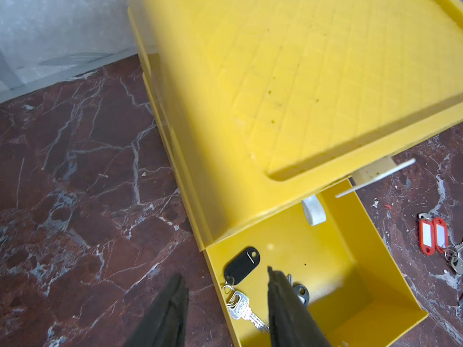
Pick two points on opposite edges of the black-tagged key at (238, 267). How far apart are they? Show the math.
Real size ≈ 5.0 cm
Edge pixels: (225, 280), (257, 250)
Size in pixels = sqrt((257 - 225)^2 + (280 - 250)^2) = 44 px
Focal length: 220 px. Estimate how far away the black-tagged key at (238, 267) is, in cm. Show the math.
Depth = focal length * real size / size in pixels = 220 * 5.0 / 44 = 25.0 cm
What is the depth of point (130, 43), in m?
0.386
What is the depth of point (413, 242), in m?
0.319
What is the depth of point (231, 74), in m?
0.090
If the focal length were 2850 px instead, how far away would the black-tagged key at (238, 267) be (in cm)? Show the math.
Depth = focal length * real size / size in pixels = 2850 * 5.0 / 44 = 323.9 cm
